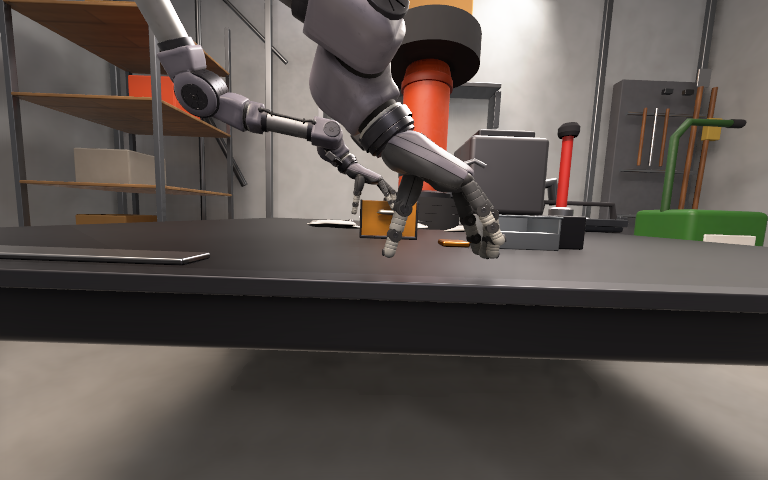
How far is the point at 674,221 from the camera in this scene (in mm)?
2209

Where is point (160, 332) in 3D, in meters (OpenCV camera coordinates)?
(-0.242, 0.100, 0.293)

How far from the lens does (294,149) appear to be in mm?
3192

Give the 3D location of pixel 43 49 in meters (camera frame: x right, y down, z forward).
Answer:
(-3.117, -1.744, 2.477)

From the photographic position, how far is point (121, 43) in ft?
7.338

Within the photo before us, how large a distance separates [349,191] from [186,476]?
2.710 metres

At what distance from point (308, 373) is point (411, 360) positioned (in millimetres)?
635

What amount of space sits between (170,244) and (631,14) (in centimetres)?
482.5

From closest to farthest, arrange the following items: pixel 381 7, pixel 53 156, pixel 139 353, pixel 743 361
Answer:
pixel 381 7, pixel 743 361, pixel 139 353, pixel 53 156

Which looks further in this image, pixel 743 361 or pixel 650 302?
pixel 743 361

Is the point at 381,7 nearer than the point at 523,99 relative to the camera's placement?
Yes

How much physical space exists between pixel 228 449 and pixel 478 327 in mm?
1254

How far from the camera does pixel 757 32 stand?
105.44 inches

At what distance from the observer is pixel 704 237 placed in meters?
2.093

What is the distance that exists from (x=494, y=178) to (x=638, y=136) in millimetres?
2786

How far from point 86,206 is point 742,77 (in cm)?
697.7

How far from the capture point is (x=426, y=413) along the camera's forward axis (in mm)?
1274

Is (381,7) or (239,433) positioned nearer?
(381,7)

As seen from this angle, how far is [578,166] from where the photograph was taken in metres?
3.220

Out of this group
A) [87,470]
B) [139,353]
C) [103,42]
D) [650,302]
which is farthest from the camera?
[103,42]

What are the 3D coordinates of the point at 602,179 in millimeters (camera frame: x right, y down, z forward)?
(2613, -723, 3235)

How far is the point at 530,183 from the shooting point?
1.571 meters

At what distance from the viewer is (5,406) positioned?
4.013ft
